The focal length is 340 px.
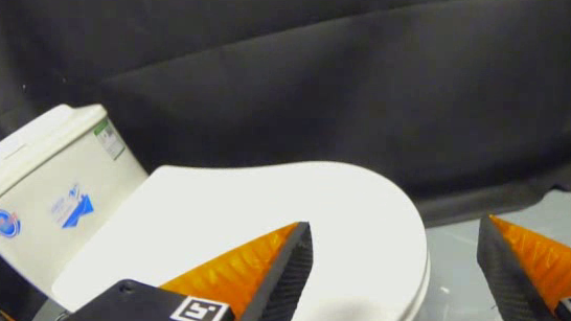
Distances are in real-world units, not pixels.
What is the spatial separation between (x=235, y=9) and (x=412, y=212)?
1.745 feet

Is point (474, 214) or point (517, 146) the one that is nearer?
point (517, 146)

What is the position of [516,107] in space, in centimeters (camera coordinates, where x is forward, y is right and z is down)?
(61.8, 49.9, -11.8)

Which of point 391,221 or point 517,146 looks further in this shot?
point 517,146

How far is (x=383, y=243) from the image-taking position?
0.325 metres

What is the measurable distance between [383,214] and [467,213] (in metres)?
0.534

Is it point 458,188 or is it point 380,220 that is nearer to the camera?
point 380,220

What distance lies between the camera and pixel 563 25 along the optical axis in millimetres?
479

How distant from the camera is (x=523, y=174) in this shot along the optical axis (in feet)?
2.395

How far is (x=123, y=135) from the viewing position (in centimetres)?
84.7

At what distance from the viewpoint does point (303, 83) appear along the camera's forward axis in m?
0.676

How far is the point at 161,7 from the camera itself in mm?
635

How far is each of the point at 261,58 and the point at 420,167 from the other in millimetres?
453

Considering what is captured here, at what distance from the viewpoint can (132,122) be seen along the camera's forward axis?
816 mm

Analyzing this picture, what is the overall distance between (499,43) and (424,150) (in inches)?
12.51

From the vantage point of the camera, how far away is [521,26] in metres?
0.507

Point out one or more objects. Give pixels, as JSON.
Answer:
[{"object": "white toilet", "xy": [351, 244]}]

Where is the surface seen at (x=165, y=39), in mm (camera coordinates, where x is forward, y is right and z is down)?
(673, -276, -274)
